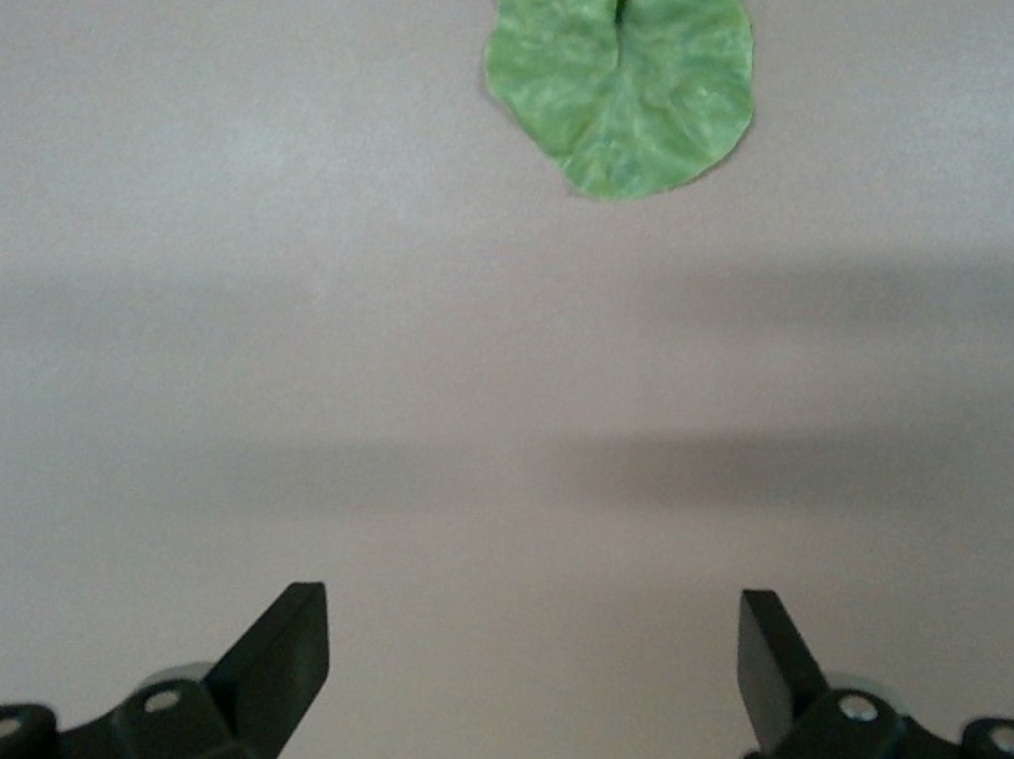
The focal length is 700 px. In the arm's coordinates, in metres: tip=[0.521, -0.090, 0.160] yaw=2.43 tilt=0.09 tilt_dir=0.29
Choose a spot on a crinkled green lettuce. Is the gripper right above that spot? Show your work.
Crinkled green lettuce: pixel (619, 56)
Going straight down, the gripper lands at: (575, 431)
Gap right in the image: about 0.021 m
Gap up in the image: about 0.164 m
Image right, in the arm's axes = (cos(yaw), sin(yaw)) = (cos(2.43), sin(2.43)) = (-0.757, 0.653)
Image up, in the arm's axes = (-sin(yaw), cos(yaw)) = (-0.653, -0.757)
Move = gap right * image right + gap up * image up = 0.021 * (-0.757, 0.653) + 0.164 * (-0.653, -0.757) = (-0.123, -0.110) m
Target = tip + move = (0.521, -0.090) + (-0.123, -0.110) = (0.398, -0.200) m
Length of the move = sqrt((-0.123)^2 + (-0.110)^2) = 0.165 m
Lined up (within 0.02 m)? 0.165 >= 0.02, so no
